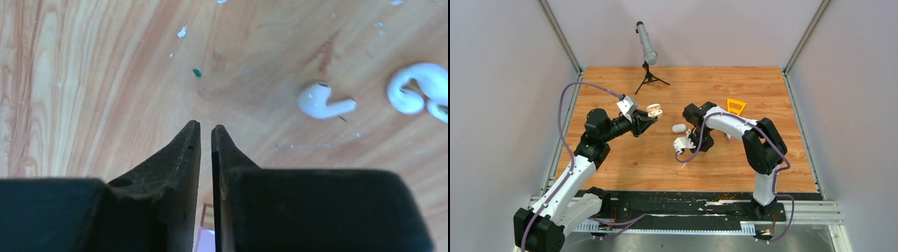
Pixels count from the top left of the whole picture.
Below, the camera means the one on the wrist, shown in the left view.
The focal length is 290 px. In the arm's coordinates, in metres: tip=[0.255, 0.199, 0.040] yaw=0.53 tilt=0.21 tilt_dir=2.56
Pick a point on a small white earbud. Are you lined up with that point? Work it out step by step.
Small white earbud: at (322, 102)
Going straight down, the gripper lands at: (211, 95)
Error right in the picture ≈ 0.061 m
Error up in the picture ≈ 0.007 m (as if seen from straight overhead; perspective puts the point's pixel below the landing spot)
Picture right, in the arm's axes = (cos(yaw), sin(yaw)) = (cos(0.53), sin(0.53)) = (0.863, 0.506)
Picture up, in the arm's axes = (-sin(yaw), cos(yaw)) = (-0.506, 0.863)
Move = error right · picture right + error up · picture up = 0.061 · (0.863, 0.506) + 0.007 · (-0.506, 0.863) = (0.049, 0.037) m
New position = tip + move = (0.255, 0.199) + (0.049, 0.037) = (0.304, 0.236) m
Length of the move = √(0.049² + 0.037²) = 0.061 m
Lined up (within 0.02 m)? 0.061 ≥ 0.02, so no
